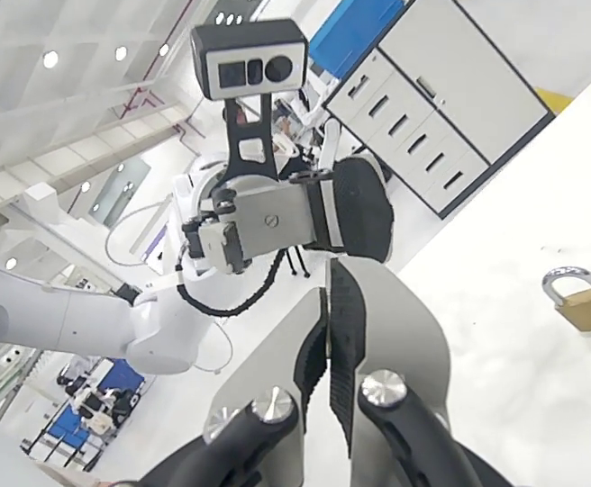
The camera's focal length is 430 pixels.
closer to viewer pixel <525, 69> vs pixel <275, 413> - pixel <275, 413>
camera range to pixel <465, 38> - 211 cm
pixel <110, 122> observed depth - 659 cm
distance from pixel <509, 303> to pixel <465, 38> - 211 cm
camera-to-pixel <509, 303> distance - 40 cm
